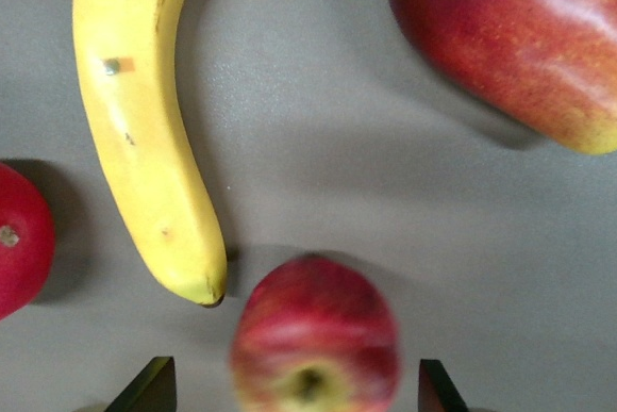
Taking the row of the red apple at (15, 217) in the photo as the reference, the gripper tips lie below it.
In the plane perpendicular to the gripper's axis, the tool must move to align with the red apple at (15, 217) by 112 mm to the left and 65 mm up.
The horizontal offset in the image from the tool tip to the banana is 59 mm to the left.
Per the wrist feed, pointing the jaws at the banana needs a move up.
